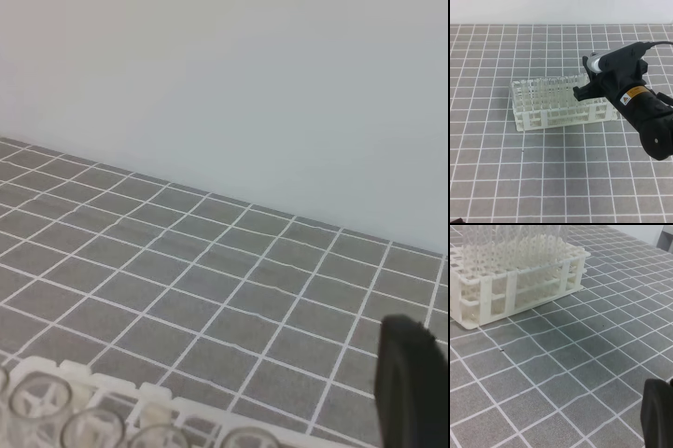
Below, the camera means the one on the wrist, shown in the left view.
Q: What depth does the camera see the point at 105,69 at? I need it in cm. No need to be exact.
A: 59 cm
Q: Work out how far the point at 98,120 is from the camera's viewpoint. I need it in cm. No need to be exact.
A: 63 cm
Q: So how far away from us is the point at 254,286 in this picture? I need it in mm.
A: 463 mm
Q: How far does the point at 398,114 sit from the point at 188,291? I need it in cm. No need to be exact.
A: 23 cm
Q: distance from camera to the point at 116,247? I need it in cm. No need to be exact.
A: 50 cm
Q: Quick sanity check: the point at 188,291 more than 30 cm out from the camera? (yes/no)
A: yes
